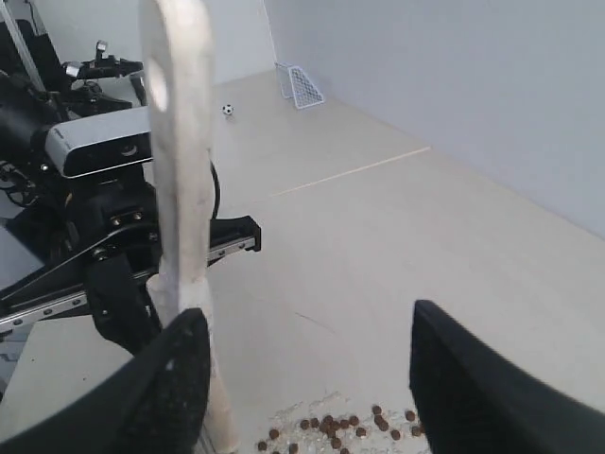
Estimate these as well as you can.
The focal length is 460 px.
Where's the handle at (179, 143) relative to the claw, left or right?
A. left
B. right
A. left
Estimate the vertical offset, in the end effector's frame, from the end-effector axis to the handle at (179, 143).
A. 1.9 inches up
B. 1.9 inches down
A. 1.9 inches up
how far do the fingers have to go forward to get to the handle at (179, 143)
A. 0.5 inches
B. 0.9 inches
A. 0.5 inches
